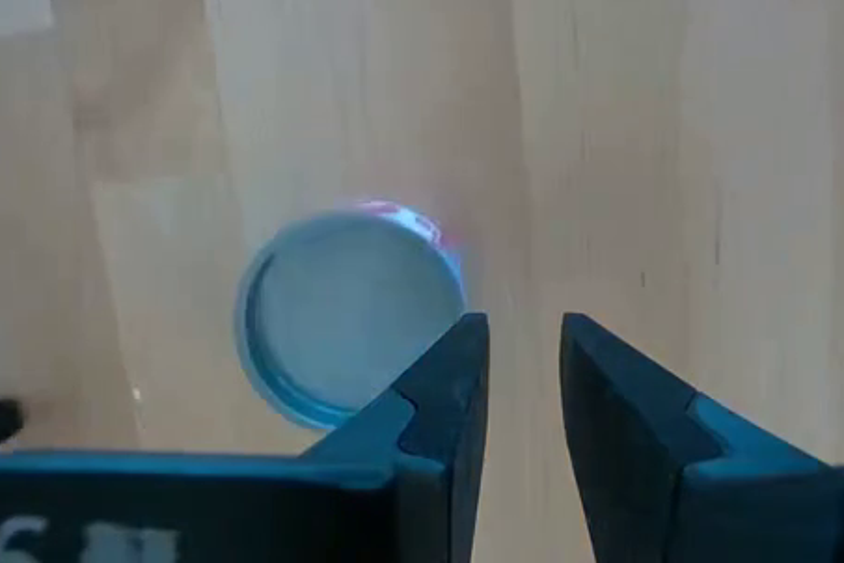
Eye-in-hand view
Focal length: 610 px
Compared with the jaws, is the can on the left or the right?
a: left
b: right
a
how far in front of the tool tip is the can, along the approach
a: 1.5 inches
b: 2.3 inches
b
